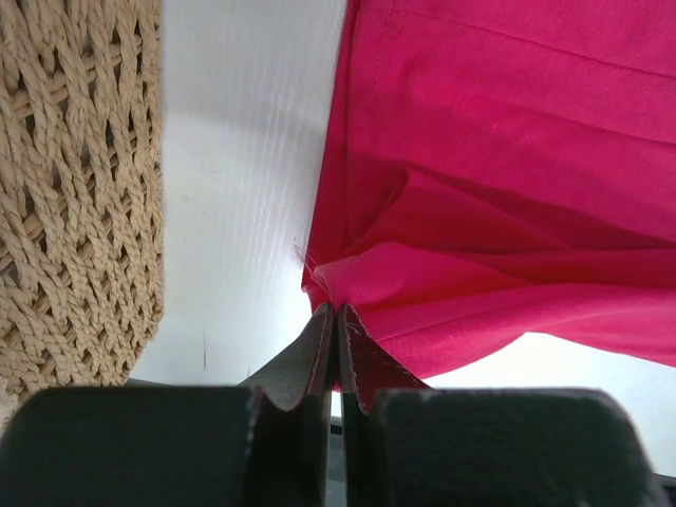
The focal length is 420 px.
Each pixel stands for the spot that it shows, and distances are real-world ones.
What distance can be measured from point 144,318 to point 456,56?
9.93 inches

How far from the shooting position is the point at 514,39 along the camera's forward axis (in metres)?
0.171

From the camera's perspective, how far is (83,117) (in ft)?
0.484

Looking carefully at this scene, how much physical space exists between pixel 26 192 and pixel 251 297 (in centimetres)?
19.0

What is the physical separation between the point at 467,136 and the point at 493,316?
10.5cm

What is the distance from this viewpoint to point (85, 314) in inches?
7.73

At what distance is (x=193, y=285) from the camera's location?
0.310 metres

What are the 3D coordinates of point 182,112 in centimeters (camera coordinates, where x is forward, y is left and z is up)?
(21.4, 7.8, 8.0)

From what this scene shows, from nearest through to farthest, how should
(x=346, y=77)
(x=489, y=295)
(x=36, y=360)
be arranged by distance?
(x=36, y=360) < (x=346, y=77) < (x=489, y=295)

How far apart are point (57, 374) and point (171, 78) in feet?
0.491

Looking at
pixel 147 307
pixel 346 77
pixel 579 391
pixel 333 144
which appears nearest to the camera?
pixel 579 391

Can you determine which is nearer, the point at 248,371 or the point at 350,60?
the point at 350,60

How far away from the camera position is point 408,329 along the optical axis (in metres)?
0.232

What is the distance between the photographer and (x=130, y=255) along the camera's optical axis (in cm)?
22.8

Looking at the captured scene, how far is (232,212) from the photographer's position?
0.850 feet

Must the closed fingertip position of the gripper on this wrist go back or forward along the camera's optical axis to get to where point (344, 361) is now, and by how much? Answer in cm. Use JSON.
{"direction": "back", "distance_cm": 5.8}

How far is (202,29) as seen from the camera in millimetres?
185

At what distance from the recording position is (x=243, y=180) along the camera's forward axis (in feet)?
0.791

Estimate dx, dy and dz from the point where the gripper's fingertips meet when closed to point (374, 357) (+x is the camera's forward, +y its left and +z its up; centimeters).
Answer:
(-5.8, -1.1, -0.3)

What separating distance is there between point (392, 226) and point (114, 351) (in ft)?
0.608

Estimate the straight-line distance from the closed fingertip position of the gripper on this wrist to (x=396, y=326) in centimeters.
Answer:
8.9

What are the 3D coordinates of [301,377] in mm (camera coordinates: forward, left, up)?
(80, 6, -22)

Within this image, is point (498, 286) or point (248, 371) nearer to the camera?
point (498, 286)

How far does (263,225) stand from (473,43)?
0.508 feet

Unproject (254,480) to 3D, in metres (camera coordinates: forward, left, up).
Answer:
(0.034, 0.006, -0.017)

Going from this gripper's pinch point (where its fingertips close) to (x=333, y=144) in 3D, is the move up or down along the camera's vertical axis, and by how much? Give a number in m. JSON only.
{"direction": "up", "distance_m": 0.081}

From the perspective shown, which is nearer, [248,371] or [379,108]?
[379,108]
